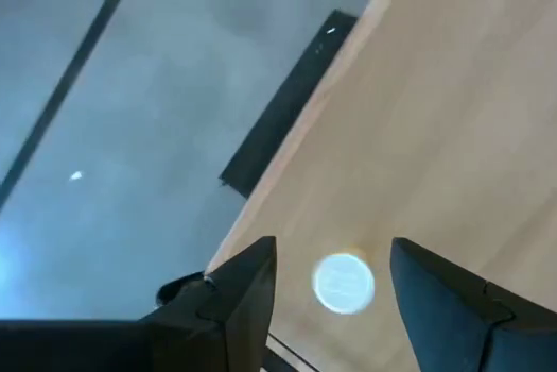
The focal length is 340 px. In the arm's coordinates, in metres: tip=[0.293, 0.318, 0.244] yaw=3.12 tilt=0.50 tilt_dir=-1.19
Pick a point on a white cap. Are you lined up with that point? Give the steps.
White cap: pixel (343, 281)
Where the gripper would land: (362, 242)
Error right in the picture ≈ -0.005 m
Error up in the picture ≈ -0.015 m
Picture right, in the arm's axes = (cos(yaw), sin(yaw)) = (cos(3.12), sin(3.12)) = (-1.000, 0.022)
Picture up, in the arm's axes = (-sin(yaw), cos(yaw)) = (-0.022, -1.000)
Move = error right × picture right + error up × picture up = -0.005 × (-1.000, 0.022) + (-0.015) × (-0.022, -1.000) = (0.005, 0.015) m
New position = tip + move = (0.293, 0.318) + (0.005, 0.015) = (0.298, 0.333) m
Distance to move = √(0.005² + 0.015²) = 0.016 m
Lined up (within 0.02 m)? 0.016 < 0.02, so yes
